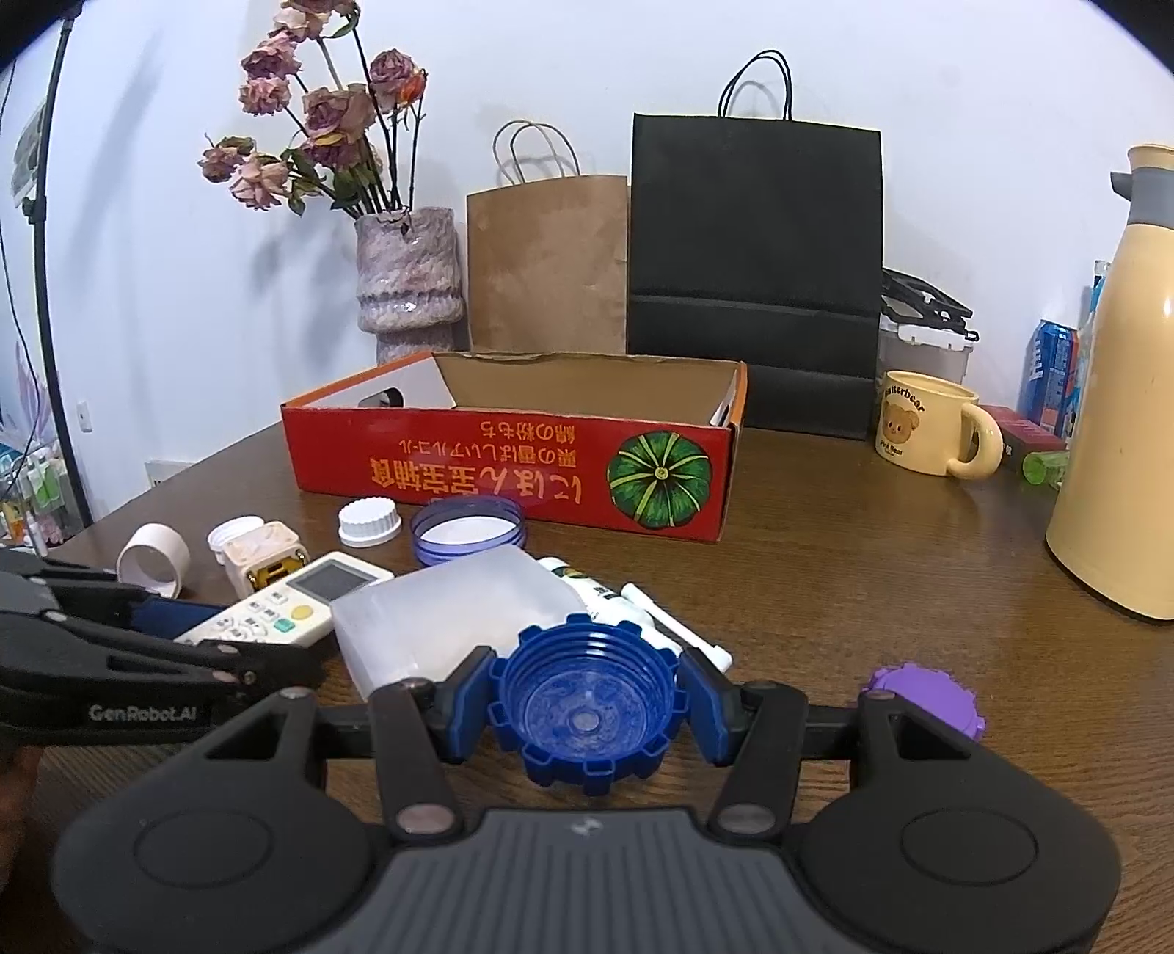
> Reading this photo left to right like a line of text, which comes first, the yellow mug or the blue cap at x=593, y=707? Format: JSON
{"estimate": "the blue cap"}
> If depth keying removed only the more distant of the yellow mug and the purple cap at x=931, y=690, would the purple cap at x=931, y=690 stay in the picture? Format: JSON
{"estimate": "yes"}
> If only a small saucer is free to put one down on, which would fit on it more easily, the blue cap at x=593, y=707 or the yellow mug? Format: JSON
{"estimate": "the blue cap"}
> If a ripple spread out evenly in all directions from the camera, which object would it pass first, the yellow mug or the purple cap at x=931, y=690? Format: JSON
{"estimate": "the purple cap"}
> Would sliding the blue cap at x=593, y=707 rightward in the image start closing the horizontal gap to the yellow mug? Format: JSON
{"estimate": "yes"}
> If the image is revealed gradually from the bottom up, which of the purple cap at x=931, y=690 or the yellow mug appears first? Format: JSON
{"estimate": "the purple cap"}
